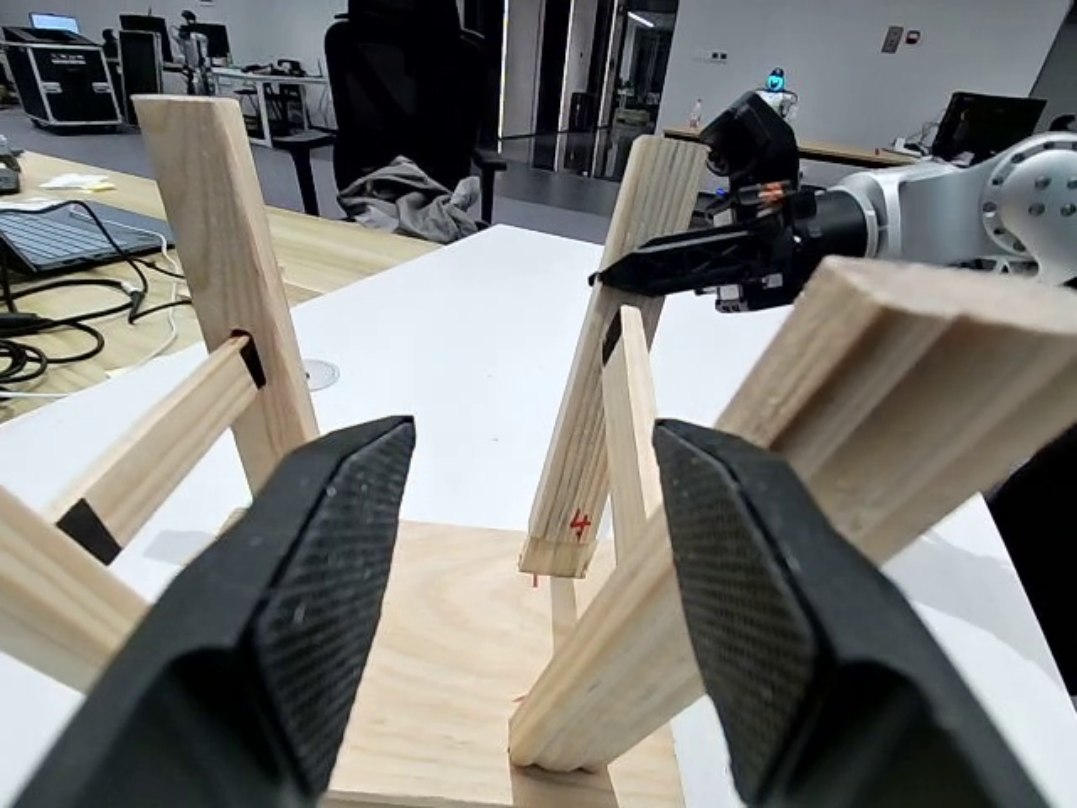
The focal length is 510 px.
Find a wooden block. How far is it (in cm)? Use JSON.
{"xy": [196, 135], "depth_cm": 16.7}
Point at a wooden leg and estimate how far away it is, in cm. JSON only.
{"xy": [906, 382], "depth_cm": 6.9}
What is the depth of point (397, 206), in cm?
151.7
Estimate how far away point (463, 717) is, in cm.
21.3
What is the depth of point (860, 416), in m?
0.074
